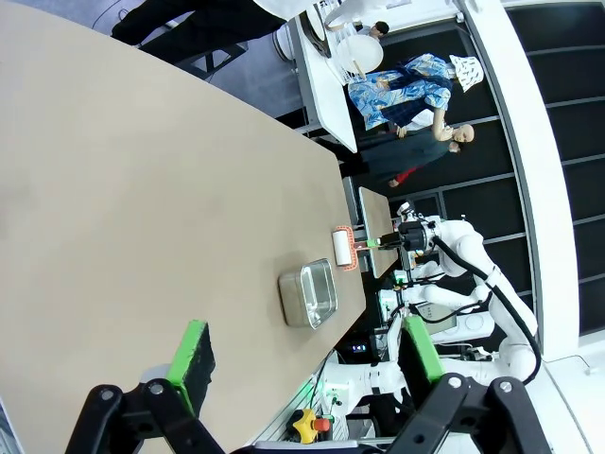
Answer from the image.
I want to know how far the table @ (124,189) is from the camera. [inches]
14.1 in

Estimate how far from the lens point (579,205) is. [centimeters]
305.1 cm

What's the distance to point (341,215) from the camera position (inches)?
45.8 in

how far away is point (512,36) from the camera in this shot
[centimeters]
315.0 cm

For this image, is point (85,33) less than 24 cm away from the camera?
No

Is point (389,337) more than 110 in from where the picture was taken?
No

